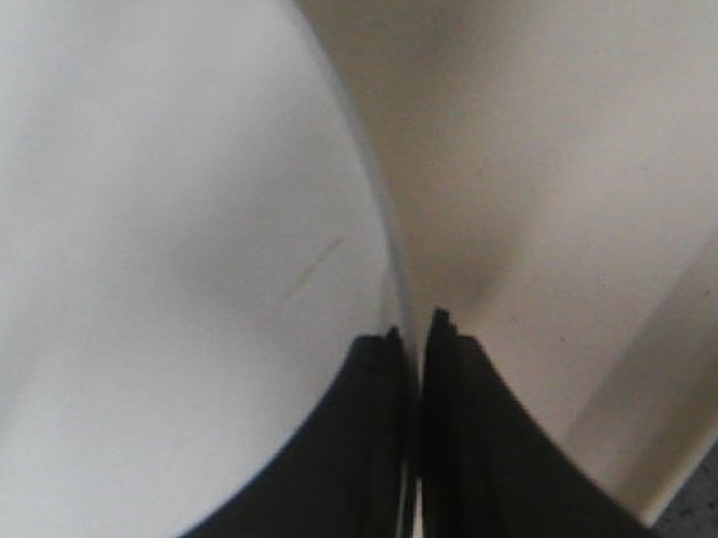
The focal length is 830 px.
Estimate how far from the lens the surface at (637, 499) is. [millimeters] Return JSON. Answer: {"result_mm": 162}
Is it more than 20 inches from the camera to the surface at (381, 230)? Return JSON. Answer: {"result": false}
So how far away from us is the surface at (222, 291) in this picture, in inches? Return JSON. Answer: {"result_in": 6.5}
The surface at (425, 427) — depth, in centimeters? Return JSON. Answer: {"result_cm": 11.4}
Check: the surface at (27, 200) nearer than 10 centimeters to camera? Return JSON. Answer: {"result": false}
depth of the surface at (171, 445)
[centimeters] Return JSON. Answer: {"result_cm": 16.9}
